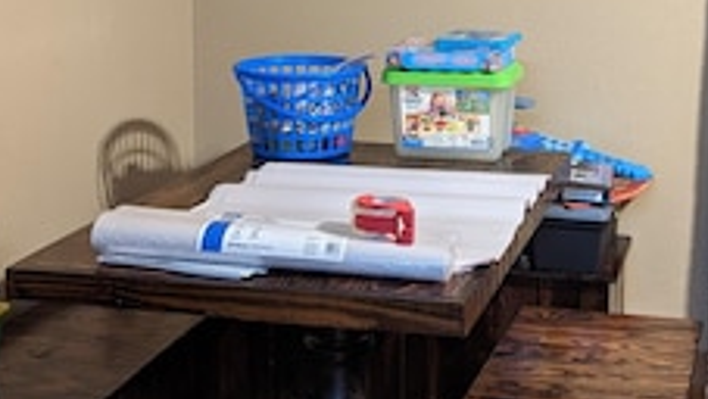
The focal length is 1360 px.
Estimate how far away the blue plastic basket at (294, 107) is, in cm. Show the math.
Opposite edges: (234, 79), (372, 79)
Real size ≈ 26.8 cm
Apparent size = 372 - 234 = 138 px
Depth = focal length · real size / apparent size = 1360 · 26.8 / 138 = 264.1 cm
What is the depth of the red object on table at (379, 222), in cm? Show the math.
Opposite edges: (350, 218), (416, 218)
Real size ≈ 9.6 cm
Apparent size = 416 - 350 = 66 px
Depth = focal length · real size / apparent size = 1360 · 9.6 / 66 = 197.8 cm
